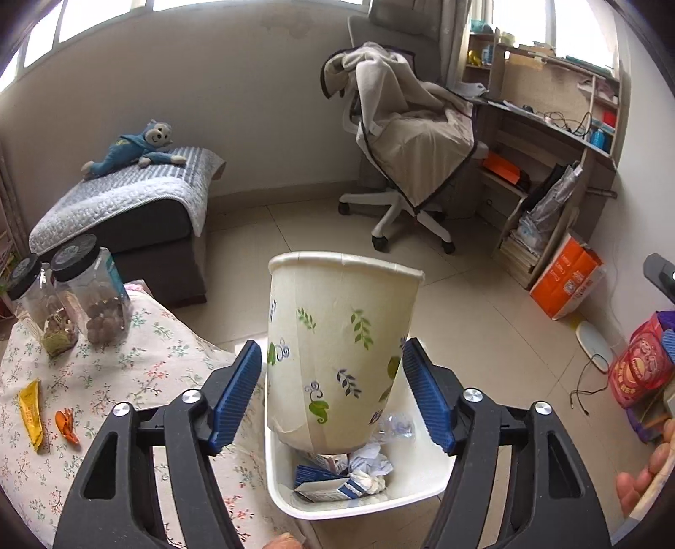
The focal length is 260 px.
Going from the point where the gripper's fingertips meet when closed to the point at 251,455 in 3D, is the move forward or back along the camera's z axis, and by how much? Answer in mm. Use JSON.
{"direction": "forward", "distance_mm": 132}

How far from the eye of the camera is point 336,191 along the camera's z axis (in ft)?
4.45

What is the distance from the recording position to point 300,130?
1.07 meters

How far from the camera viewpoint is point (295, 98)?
954 millimetres

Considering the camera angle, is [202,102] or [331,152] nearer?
[202,102]

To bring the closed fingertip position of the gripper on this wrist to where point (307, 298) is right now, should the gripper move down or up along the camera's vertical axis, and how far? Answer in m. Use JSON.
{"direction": "up", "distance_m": 0.028}

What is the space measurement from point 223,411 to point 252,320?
2.198ft

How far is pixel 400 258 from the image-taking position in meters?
0.99

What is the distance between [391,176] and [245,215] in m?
0.71

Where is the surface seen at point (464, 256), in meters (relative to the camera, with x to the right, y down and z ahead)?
(0.587, -0.101, 1.053)

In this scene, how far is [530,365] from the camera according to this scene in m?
0.63

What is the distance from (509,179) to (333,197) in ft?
3.13

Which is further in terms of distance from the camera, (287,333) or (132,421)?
(287,333)

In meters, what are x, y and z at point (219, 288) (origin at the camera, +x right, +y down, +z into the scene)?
(-0.363, 0.027, 0.782)

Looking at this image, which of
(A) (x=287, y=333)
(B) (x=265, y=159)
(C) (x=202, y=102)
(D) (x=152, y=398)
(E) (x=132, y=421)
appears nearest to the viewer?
(E) (x=132, y=421)

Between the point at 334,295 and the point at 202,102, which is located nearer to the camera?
the point at 334,295

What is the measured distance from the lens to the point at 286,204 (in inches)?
49.47

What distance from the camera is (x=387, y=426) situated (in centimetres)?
33.5

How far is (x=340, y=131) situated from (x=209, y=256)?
865 mm

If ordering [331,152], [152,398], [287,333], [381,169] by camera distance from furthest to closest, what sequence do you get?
[331,152]
[381,169]
[152,398]
[287,333]

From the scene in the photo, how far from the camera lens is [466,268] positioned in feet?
3.24

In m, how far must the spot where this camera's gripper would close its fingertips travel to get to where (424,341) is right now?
0.64

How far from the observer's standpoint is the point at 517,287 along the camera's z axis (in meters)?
0.93

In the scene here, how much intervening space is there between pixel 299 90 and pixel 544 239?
1.24 m

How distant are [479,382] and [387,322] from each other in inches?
27.39

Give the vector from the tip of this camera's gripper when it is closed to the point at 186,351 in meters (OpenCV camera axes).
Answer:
(-0.215, 0.070, 0.200)

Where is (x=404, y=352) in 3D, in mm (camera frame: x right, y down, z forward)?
(31, 32, 107)
